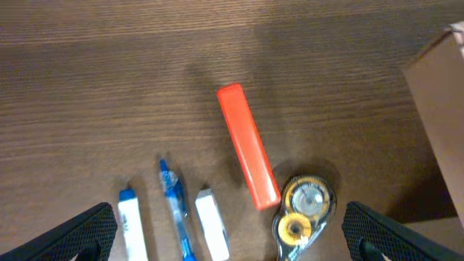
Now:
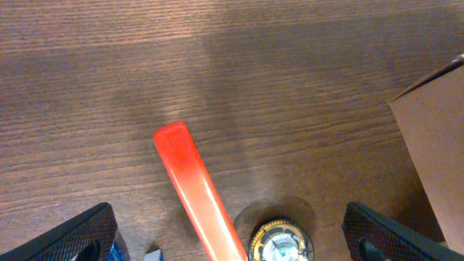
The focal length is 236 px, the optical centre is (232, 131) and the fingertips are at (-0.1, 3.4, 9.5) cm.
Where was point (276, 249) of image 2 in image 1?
[305, 197]
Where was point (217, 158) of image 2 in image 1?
[260, 121]
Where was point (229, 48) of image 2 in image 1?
[274, 35]
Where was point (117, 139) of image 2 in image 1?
[184, 100]
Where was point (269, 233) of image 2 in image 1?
[299, 185]
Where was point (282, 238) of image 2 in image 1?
[310, 190]
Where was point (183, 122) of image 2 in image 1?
[238, 84]
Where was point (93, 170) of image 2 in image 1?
[167, 122]
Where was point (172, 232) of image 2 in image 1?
[220, 176]
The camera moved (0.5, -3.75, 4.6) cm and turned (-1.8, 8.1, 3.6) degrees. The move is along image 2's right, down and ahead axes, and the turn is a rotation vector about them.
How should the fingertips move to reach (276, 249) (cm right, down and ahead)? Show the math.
In image 1: (305, 197)
Lens distortion: small
Corrected for the turn = (305, 197) rotated by (1.8, -8.1, -3.6) degrees = (273, 184)
Shift in y = 184 - 249 = -65 px
Pixels from centre = 184 - 131 = 53 px
Depth = (focal length · move down - pixels from centre · move ahead) / shift = (236 · (-3.75) - 53 · 4.6) / (-65) = (-885 - 243.8) / (-65) = -1128.8 / (-65) = 17.4 cm
Right of the camera = (x - centre x) · depth / focal length = (276 - 232) · 17.4 / 236 = 3.2 cm
Down from the camera = (y - centre y) · depth / focal length = (249 - 131) · 17.4 / 236 = 8.7 cm
Offset = (right, down, depth) - fingertips = (3.2, 8.7, 17.4) - (-0.1, 3.4, 9.5) = (3.3, 5.3, 7.9) cm
Between the fingers? no
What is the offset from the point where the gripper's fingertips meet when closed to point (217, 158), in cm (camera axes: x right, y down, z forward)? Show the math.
In image 1: (260, 121)
Lens distortion: small
Corrected for the turn = (260, 121) rotated by (1.8, -8.1, -3.6) degrees = (226, 113)
Shift in y = 113 - 158 = -45 px
Pixels from centre = 113 - 131 = -18 px
Depth = (focal length · move down - pixels from centre · move ahead) / shift = (236 · (-3.75) - (-18) · 4.6) / (-45) = (-885 - (-82.8)) / (-45) = -802.2 / (-45) = 17.8 cm
Right of the camera = (x - centre x) · depth / focal length = (217 - 232) · 17.8 / 236 = -1.1 cm
Down from the camera = (y - centre y) · depth / focal length = (158 - 131) · 17.8 / 236 = 2.0 cm
Offset = (right, down, depth) - fingertips = (-1.1, 2.0, 17.8) - (-0.1, 3.4, 9.5) = (-1.0, -1.4, 8.3) cm
Between the fingers? no
